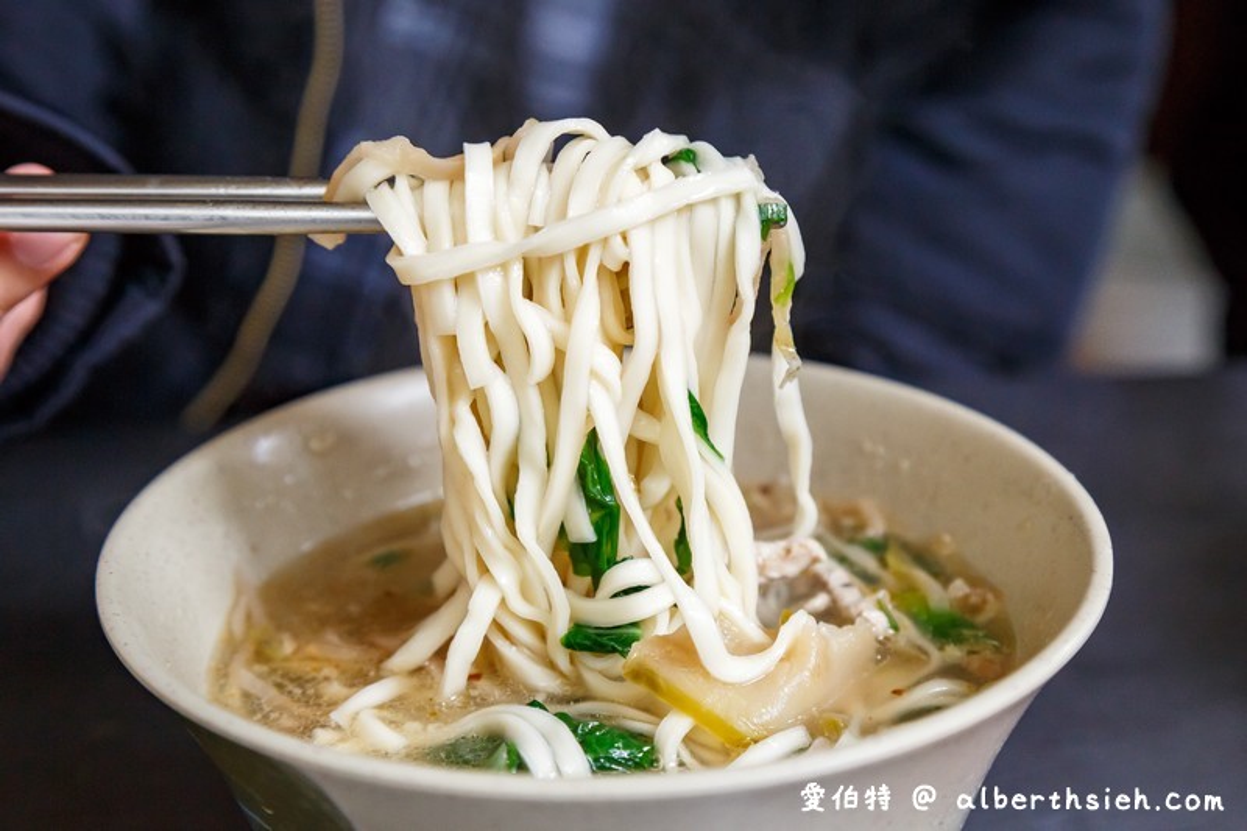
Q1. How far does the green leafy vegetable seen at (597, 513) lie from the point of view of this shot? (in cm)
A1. About 30.1 centimetres from the camera.

